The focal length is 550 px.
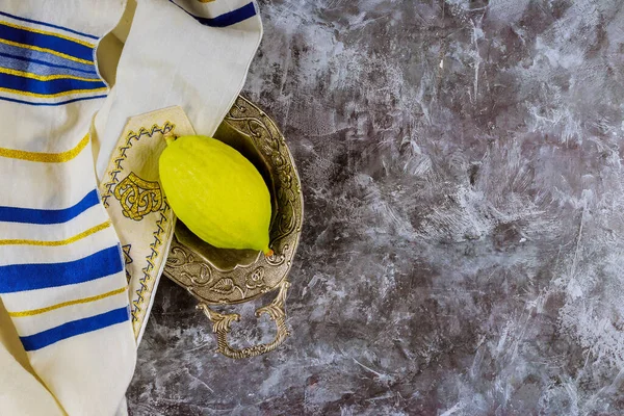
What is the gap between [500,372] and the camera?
760 millimetres

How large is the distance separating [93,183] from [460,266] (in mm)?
476

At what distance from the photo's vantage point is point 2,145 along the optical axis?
595 millimetres

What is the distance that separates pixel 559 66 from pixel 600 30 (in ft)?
0.25

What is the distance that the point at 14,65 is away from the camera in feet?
1.95

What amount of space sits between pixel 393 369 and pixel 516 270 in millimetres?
215

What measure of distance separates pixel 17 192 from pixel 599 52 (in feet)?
2.46

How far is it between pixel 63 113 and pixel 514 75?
0.57m

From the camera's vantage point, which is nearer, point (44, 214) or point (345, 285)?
point (44, 214)

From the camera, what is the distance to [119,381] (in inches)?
25.3

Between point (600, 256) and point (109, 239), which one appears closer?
point (109, 239)

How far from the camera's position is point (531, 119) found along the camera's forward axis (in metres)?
0.74

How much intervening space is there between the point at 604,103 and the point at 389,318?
411 millimetres

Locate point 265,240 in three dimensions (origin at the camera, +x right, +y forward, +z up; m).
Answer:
(-0.05, 0.60, -0.04)

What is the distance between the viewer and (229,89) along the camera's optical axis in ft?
2.11

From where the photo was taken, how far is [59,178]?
0.62 m

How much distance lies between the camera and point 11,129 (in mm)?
598

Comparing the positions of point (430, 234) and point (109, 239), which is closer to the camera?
point (109, 239)

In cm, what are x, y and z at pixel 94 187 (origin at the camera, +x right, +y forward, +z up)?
(-24, 61, 2)

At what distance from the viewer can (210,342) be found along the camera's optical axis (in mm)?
727

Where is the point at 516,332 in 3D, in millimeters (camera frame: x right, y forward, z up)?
(281, 758, -171)
